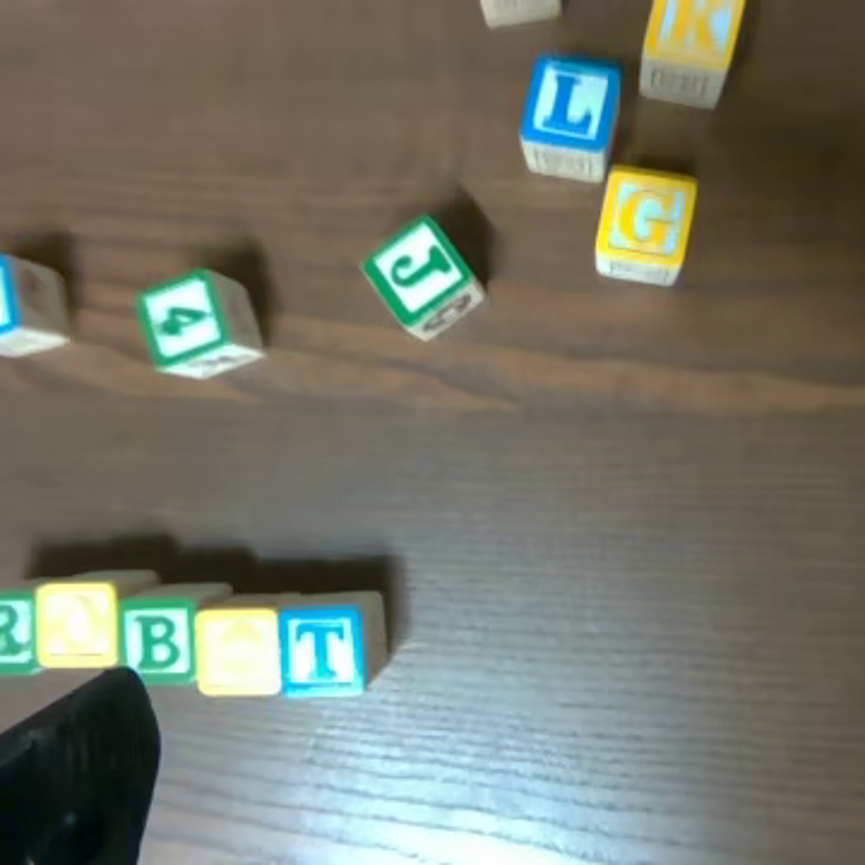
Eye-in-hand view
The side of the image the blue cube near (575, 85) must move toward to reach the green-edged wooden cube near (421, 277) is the left.
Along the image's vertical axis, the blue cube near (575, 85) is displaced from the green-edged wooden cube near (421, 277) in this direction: up.
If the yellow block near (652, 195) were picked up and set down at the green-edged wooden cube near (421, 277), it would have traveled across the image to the left.
